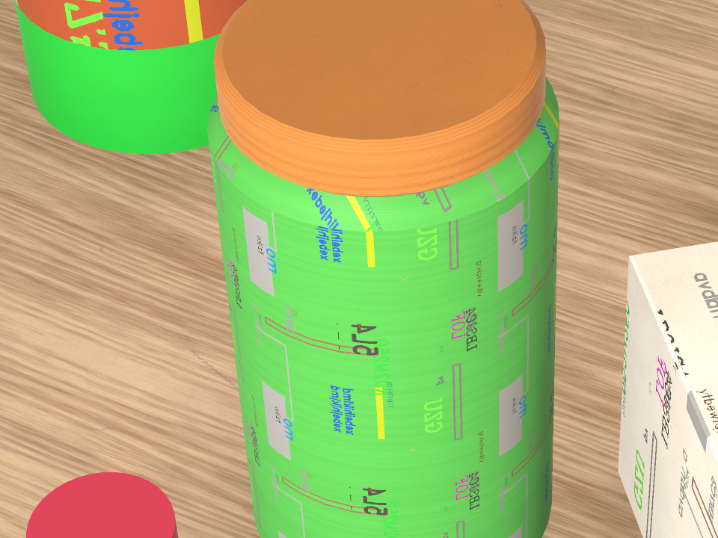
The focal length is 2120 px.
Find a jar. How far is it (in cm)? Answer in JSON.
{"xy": [390, 264], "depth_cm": 43.8}
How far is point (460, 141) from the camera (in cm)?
42.6
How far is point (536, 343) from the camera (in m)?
0.479
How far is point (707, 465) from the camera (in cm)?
46.0
